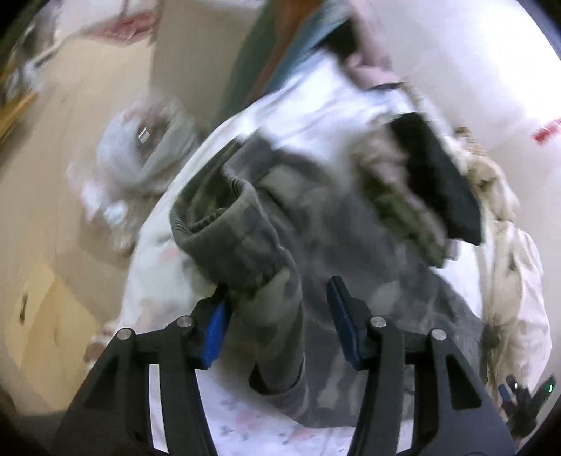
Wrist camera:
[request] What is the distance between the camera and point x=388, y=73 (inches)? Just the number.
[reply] 22.3
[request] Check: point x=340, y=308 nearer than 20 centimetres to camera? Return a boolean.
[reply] True
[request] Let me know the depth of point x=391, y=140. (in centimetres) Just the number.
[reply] 29.9
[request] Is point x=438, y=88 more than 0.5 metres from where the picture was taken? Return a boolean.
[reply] True
